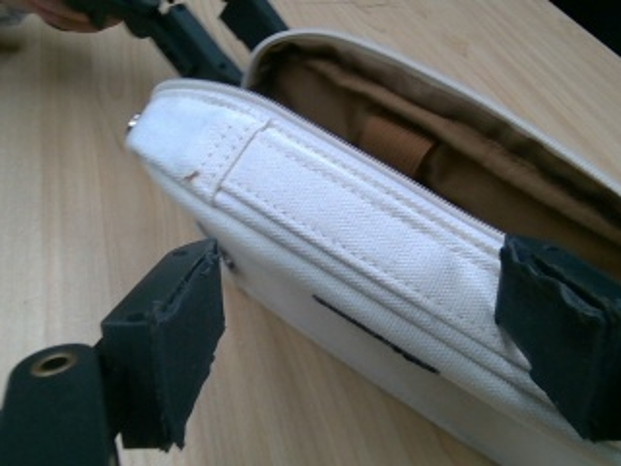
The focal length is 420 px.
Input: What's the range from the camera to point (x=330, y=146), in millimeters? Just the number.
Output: 120
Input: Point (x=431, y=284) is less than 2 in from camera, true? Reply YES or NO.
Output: NO
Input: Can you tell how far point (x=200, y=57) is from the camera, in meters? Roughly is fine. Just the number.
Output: 0.17
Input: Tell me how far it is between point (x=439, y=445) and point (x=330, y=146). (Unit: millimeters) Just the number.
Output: 135
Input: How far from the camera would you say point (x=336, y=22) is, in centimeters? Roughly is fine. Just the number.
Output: 37
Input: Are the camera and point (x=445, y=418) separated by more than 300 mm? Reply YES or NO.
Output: NO
